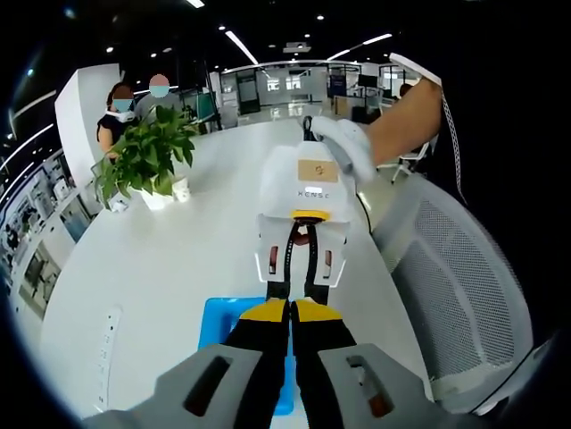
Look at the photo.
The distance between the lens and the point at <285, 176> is 12.1 centimetres.
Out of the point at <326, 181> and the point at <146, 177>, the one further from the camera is the point at <146, 177>.
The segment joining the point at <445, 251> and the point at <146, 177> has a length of 70.9 centimetres.
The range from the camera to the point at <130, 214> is 55.4 centimetres.
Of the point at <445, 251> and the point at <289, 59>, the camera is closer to the point at <445, 251>.
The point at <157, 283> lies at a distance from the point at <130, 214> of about 44.5 centimetres.
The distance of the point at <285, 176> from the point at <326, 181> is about 2.7 centimetres.
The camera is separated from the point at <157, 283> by 31.6 centimetres.
